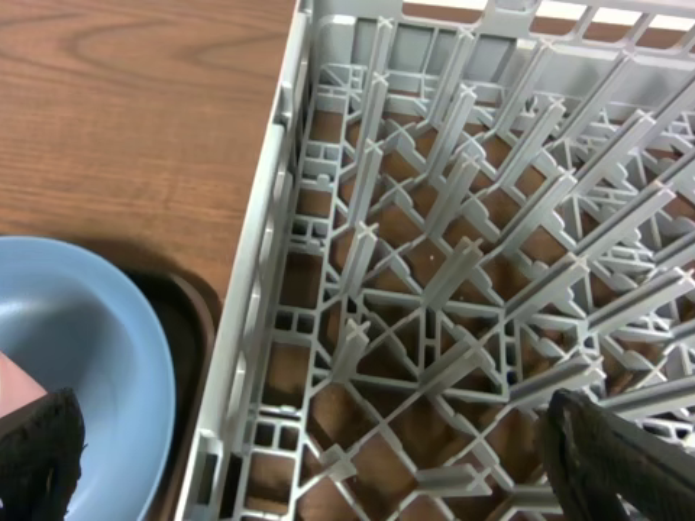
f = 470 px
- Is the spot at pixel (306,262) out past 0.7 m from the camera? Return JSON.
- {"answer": false}
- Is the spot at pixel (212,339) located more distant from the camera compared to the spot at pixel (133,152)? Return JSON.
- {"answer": false}
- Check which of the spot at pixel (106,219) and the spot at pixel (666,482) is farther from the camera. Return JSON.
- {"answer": "spot at pixel (106,219)"}
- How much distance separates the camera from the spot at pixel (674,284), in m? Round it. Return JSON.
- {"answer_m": 0.25}
